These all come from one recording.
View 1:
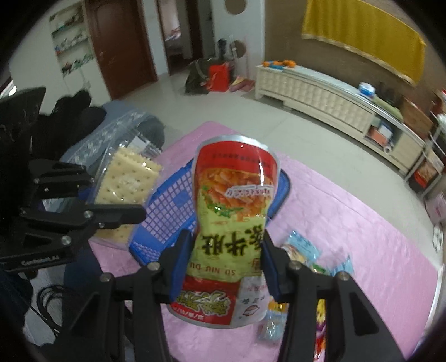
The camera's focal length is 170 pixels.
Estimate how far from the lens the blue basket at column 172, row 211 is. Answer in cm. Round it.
Maybe 32 cm.

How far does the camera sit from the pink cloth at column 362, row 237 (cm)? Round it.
30 cm, roughly.

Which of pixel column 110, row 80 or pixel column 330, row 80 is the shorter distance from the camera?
Pixel column 330, row 80 is closer to the camera.

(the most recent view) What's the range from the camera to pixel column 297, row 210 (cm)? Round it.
36 cm.

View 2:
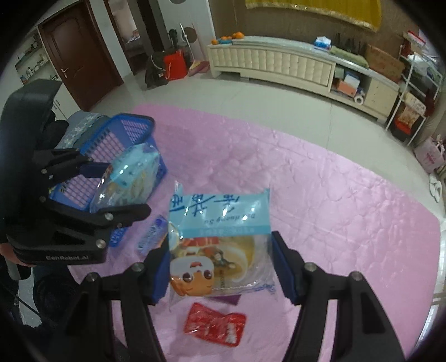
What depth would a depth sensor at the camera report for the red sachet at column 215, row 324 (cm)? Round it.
It's roughly 20 cm from the lens.

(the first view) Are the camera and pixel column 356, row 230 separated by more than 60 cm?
No.

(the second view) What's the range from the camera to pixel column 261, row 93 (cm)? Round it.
Depth: 119 cm.

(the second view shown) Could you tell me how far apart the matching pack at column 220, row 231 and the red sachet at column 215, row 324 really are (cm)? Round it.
roughly 20 cm

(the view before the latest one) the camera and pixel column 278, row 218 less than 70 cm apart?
Yes.

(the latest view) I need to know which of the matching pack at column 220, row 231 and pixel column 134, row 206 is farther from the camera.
Looks like pixel column 134, row 206.

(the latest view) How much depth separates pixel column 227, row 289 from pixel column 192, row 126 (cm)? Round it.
Approximately 34 cm.

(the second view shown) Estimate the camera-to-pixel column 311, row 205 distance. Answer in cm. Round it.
Roughly 28 cm.

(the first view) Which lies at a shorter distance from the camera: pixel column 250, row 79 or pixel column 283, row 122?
Going with pixel column 283, row 122.

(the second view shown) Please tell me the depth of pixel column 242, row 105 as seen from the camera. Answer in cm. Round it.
114 cm, roughly.

